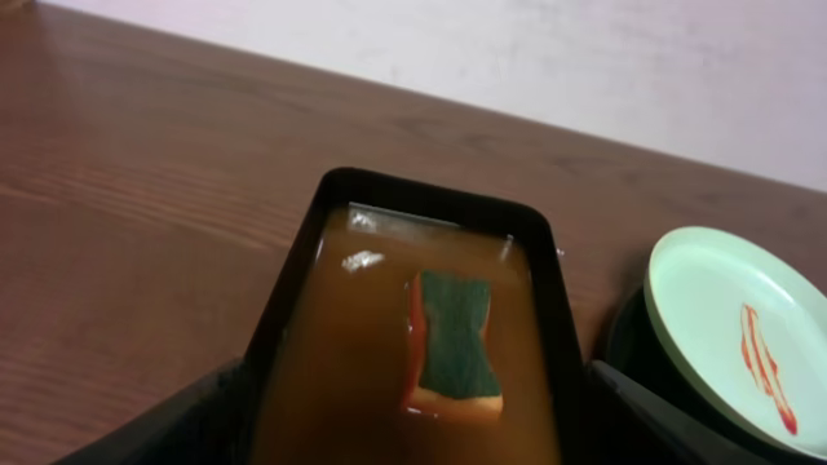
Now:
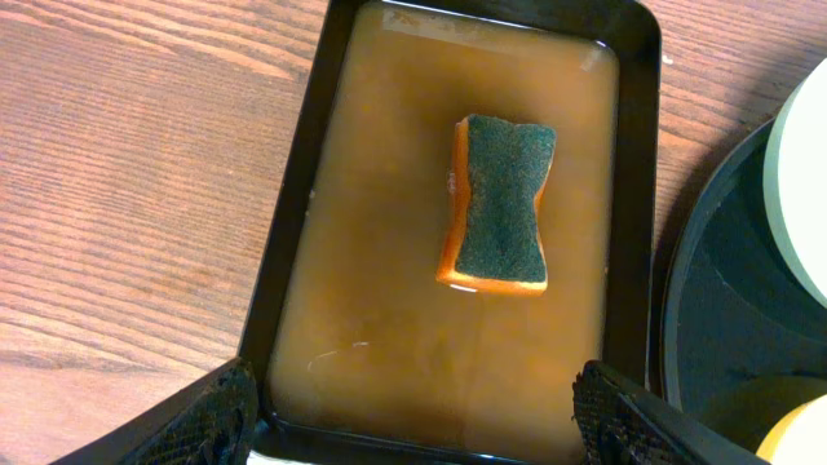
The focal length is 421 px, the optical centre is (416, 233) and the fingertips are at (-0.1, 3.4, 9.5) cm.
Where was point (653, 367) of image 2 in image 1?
out of view
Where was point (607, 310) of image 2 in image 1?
[561, 435]
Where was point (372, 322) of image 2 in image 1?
[339, 451]
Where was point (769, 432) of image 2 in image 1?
out of view
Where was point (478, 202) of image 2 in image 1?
[434, 332]
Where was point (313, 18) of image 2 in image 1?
[294, 214]
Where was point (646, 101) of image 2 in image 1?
[551, 269]
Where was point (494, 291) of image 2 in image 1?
[455, 414]
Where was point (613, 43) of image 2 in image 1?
[521, 237]
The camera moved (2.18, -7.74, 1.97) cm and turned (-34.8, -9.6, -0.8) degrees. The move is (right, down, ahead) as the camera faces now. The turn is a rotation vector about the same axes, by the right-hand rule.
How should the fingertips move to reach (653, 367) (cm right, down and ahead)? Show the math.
Match in image 1: out of view, so can't triangulate
Depth by eye ≈ 21.7 cm
Right of the camera = (x - centre x) * depth / focal length = (653 - 416) * 21.7 / 421 = 12.2 cm
Down from the camera = (y - centre y) * depth / focal length = (367 - 233) * 21.7 / 421 = 6.9 cm
Offset = (right, down, depth) - fingertips = (12.2, 6.9, 21.7) - (-0.1, 3.4, 9.5) = (12.3, 3.5, 12.2) cm
Would the fingertips close on that exact spot? no
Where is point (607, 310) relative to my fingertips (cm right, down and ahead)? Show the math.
Match in image 1: (561, 435)
Lens distortion: small
With the camera's turn undone = (561, 435) rotated by (34.8, 9.6, 0.8) degrees = (628, 171)
Shift in y = 171 - 310 = -139 px
Pixels from centre = 171 - 233 = -62 px
Depth = (focal length * move down - pixels from centre * move ahead) / shift = (421 * (-7.74) - (-62) * 1.97) / (-139) = (-3258.54 - (-122.14)) / (-139) = -3136.4 / (-139) = 22.6 cm
Right of the camera = (x - centre x) * depth / focal length = (607 - 416) * 22.6 / 421 = 10.3 cm
Down from the camera = (y - centre y) * depth / focal length = (310 - 233) * 22.6 / 421 = 4.1 cm
Offset = (right, down, depth) - fingertips = (10.3, 4.1, 22.6) - (-0.1, 3.4, 9.5) = (10.4, 0.7, 13.1) cm
Would the fingertips close on that exact spot? no
